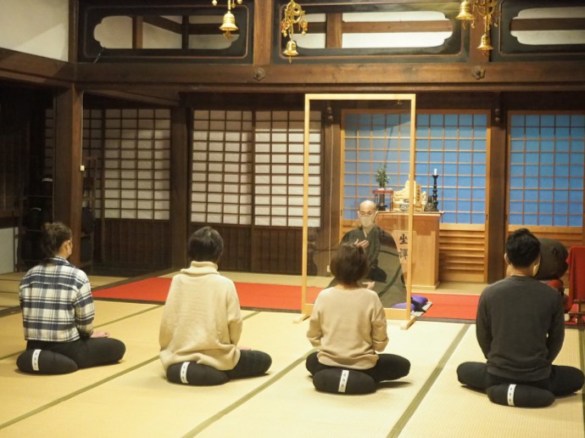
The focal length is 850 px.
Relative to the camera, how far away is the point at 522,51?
687cm

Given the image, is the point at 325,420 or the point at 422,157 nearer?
the point at 325,420

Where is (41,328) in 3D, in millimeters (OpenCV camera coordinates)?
(-1303, 569, 4418)

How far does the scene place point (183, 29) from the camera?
9.36m

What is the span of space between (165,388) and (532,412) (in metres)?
1.76

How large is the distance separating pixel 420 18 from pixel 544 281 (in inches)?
132

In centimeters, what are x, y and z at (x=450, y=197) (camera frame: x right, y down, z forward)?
(162, -22, 873)

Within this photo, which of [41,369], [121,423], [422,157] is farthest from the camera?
[422,157]

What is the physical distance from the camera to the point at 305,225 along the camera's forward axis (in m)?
6.38

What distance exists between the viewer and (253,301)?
726 cm

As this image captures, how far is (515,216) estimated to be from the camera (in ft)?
28.2

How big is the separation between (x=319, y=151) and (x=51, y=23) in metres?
3.02

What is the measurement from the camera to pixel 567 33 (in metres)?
8.29

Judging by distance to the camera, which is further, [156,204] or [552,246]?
[156,204]

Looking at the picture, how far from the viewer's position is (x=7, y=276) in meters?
8.64

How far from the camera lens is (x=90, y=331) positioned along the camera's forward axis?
4.58m

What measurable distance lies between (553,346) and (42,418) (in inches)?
91.0

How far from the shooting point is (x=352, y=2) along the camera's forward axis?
717 cm

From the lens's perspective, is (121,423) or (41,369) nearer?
(121,423)

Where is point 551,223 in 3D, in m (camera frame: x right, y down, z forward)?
(2.59, 0.05, 8.54)

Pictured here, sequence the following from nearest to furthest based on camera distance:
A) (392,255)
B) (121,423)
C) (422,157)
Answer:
(121,423) < (392,255) < (422,157)

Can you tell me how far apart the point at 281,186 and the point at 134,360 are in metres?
4.61

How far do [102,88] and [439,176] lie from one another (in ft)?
11.4
